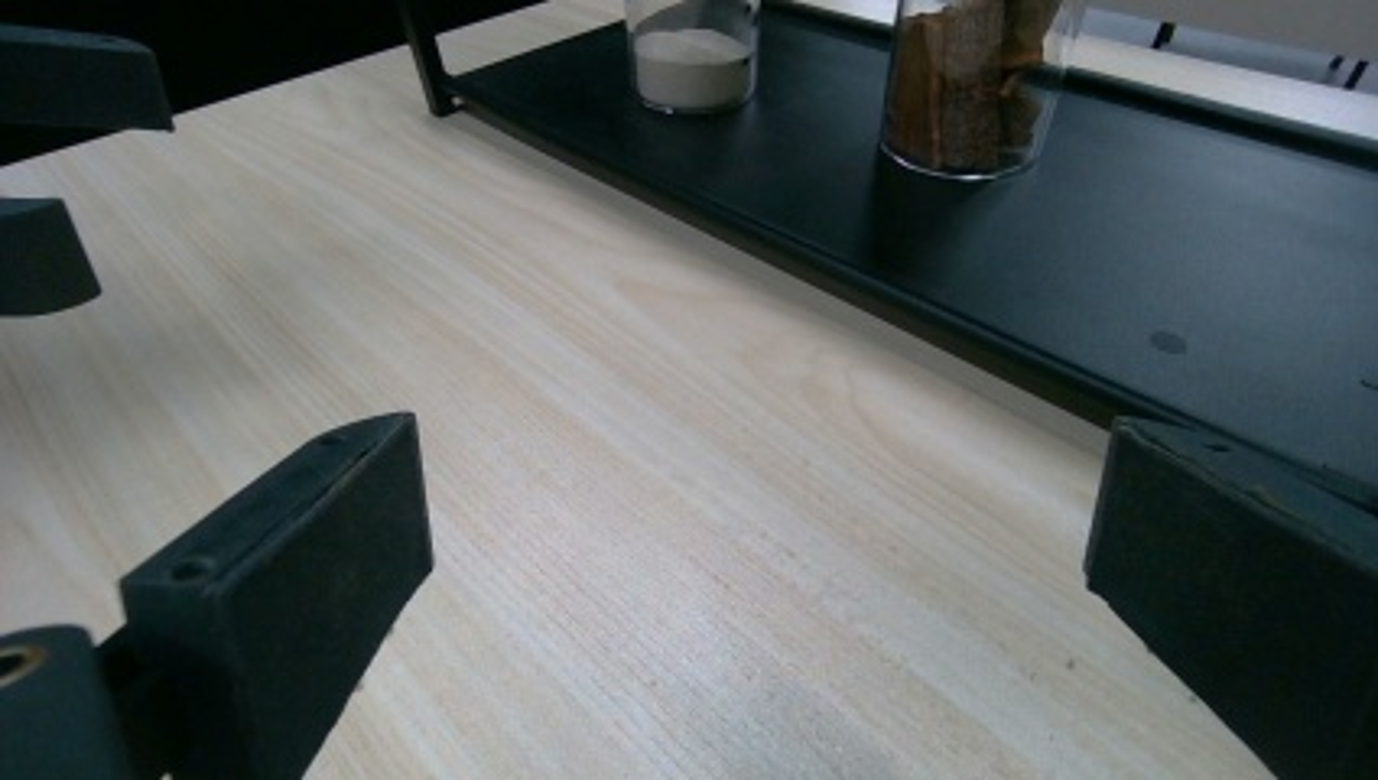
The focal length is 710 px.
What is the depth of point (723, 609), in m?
0.159
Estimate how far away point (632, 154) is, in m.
0.296
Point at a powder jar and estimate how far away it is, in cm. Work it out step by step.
Location: (693, 50)
Edges: (632, 56), (755, 56)
Size in the image = 755 - 632 = 123 px
Physical size ~ 5.5 cm
Depth = focal length * physical size / size in the image = 710 * 5.5 / 123 = 31.7 cm
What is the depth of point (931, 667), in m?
0.148
